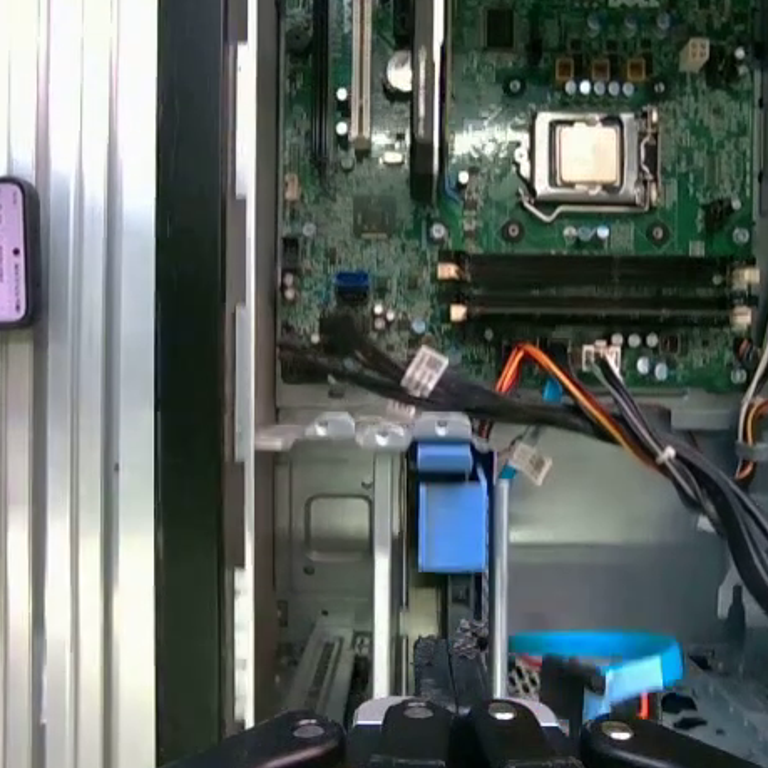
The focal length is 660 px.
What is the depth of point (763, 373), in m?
0.334
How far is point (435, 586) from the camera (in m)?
0.209
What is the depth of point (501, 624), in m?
0.214
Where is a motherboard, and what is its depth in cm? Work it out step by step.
Location: (514, 168)
Opposite edges: (281, 194), (753, 194)
Apparent span = 753 - 281 = 472 px
True span ~ 24.4 cm
Distance = focal length * true span / apparent span = 660 * 24.4 / 472 = 34.1 cm
